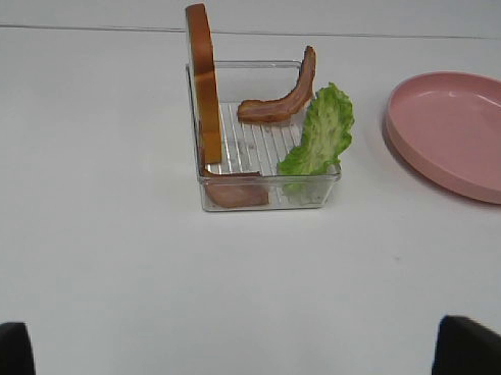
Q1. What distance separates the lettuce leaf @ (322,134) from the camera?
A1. 49 cm

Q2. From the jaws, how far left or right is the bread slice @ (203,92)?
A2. Left by 2 cm

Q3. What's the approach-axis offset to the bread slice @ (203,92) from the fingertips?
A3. 37 cm

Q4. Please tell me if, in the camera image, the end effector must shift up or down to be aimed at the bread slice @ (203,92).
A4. Up

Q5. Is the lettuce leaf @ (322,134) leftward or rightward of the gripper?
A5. Right

